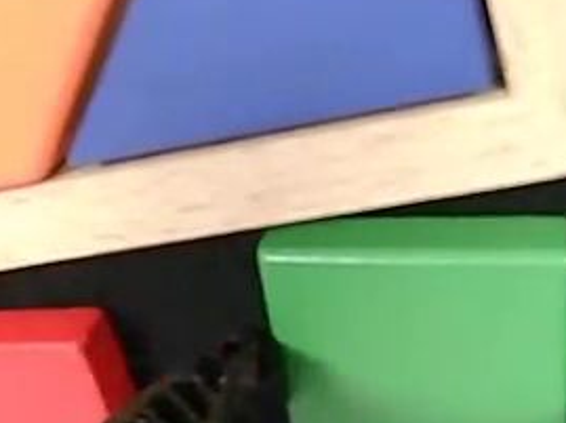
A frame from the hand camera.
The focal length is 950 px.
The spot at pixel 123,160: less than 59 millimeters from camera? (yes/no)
no
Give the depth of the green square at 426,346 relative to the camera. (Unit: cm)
12 centimeters
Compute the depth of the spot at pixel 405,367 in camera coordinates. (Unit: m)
0.13 meters
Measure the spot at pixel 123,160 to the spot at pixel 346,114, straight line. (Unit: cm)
3 centimeters
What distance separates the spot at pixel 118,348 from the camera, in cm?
14 centimeters
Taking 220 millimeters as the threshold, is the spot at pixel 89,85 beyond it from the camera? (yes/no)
no
